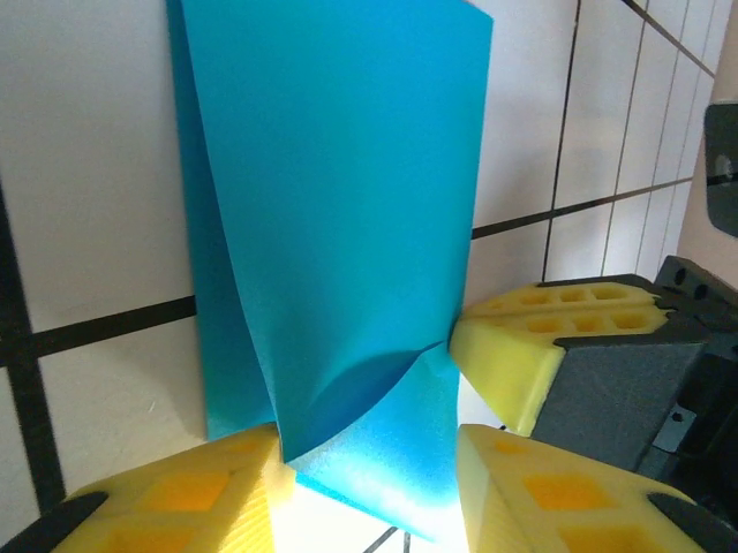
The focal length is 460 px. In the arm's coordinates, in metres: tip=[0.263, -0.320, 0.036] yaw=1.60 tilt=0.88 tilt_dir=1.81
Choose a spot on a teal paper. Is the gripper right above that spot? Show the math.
Teal paper: pixel (339, 110)
Spot straight below the gripper: (296, 403)
Offset right in the image: about 0.016 m
Offset up in the image: about 0.067 m
Image right, in the arm's axes = (cos(yaw), sin(yaw)) = (cos(1.60), sin(1.60)) = (-0.029, 1.000)
Image up, in the arm's axes = (-sin(yaw), cos(yaw)) = (-1.000, -0.029)
Move = offset right * image right + offset up * image up = 0.016 * (-0.029, 1.000) + 0.067 * (-1.000, -0.029) = (-0.067, 0.014) m
Goal = tip + move = (0.263, -0.320) + (-0.067, 0.014) = (0.196, -0.306) m
Distance to move = sqrt((-0.067)^2 + 0.014^2) = 0.068 m
Lined up (within 0.02 m)? 0.068 >= 0.02, so no
